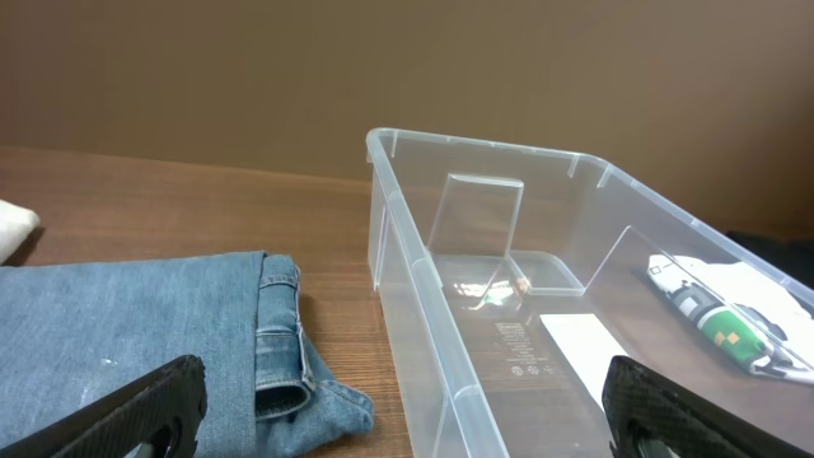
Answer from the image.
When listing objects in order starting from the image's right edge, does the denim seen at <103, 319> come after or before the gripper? after
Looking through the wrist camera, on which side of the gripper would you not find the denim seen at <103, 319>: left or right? right
